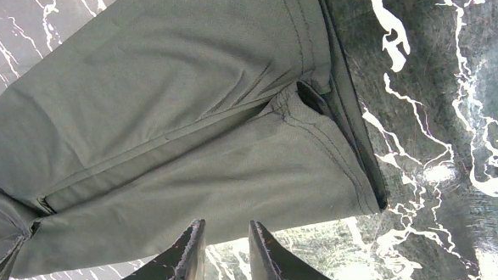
| the cloth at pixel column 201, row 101 distance (gripper tips) | 143 mm |
